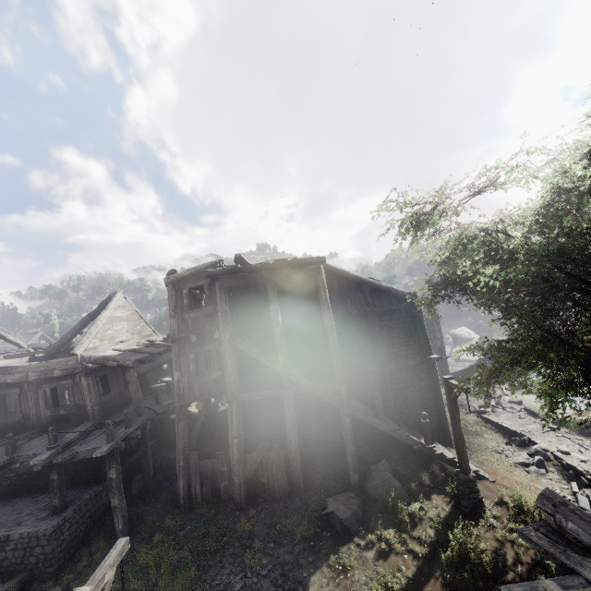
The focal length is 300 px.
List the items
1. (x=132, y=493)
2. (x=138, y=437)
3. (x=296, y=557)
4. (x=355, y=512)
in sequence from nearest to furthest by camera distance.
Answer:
(x=296, y=557) → (x=355, y=512) → (x=138, y=437) → (x=132, y=493)

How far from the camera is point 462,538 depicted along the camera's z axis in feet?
31.8

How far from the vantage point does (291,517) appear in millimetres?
11062

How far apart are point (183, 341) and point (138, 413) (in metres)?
4.08

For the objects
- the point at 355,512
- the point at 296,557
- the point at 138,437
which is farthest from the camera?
the point at 138,437

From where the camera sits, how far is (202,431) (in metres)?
17.3

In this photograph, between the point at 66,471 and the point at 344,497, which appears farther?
the point at 66,471

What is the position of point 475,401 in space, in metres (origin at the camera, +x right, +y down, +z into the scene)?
(12.54, 7.38, 20.62)

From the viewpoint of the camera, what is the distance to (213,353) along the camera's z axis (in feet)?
41.9

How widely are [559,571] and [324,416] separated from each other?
887cm

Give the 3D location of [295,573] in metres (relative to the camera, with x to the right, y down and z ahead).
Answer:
(-0.01, 8.55, 9.07)

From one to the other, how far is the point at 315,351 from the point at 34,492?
45.5ft

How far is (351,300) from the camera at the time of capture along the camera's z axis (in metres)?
15.4

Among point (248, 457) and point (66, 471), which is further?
point (66, 471)

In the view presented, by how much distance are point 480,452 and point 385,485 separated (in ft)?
20.0

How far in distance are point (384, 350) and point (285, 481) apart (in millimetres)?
7509

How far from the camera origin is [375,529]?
10211mm

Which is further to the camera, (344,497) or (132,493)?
(132,493)

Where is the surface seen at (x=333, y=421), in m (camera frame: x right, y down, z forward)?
(1.90, 6.24, 14.63)

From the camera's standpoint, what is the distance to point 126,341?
58.7 ft

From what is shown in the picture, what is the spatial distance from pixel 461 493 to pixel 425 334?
6807mm

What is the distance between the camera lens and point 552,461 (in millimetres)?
13500

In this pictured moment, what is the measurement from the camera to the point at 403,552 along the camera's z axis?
945 cm
